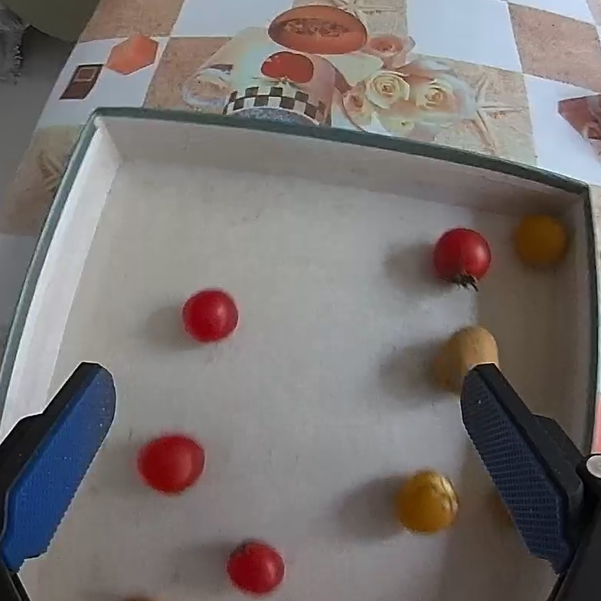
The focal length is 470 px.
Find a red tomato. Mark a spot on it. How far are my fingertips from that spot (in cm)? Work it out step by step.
Where the fingertips would meet: pixel (286, 360), depth: about 13.1 cm
Red tomato: pixel (207, 317), depth: about 16.4 cm
Forward = object depth - fingertip depth = 16.4 - 13.1 = 3.3 cm
Right of the fingertips: about -2.8 cm
Down from the fingertips: about -0.6 cm
Distance = sqrt(forward^2 + right^2 + down^2) = sqrt(3.3^2 + (-2.8)^2 + (-0.6)^2) = 4.4 cm
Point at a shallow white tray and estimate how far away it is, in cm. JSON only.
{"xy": [310, 414], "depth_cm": 16.4}
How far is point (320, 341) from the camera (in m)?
0.17
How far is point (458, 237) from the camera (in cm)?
17.0
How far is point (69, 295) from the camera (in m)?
0.18
